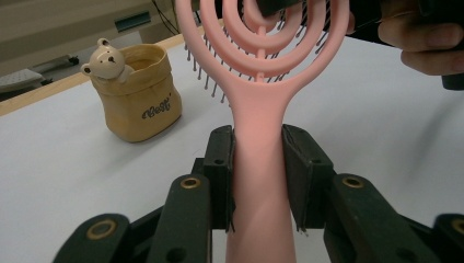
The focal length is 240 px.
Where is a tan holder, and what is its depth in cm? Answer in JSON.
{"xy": [142, 102], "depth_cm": 23.2}
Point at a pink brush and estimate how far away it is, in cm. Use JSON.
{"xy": [259, 242], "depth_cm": 8.2}
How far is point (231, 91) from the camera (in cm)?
8.8
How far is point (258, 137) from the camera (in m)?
0.085
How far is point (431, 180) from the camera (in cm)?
19.9
